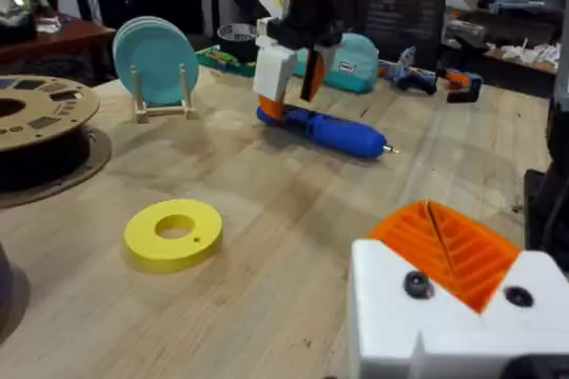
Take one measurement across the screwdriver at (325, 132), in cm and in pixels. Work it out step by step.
Real size ≈ 4.2 cm
Endpoints: (322, 145), (331, 117)
Size in pixels = √((331 − 322)² + (145 − 117)²) = 29 px
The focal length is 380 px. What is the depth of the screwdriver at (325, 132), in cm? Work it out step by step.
Depth = focal length × real size / size in pixels = 380 × 4.2 / 29 = 55.0 cm
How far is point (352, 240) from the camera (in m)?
0.415
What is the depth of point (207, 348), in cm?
29.5
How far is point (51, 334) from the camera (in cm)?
29.0
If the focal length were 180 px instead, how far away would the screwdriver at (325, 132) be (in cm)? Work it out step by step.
Depth = focal length × real size / size in pixels = 180 × 4.2 / 29 = 26.1 cm
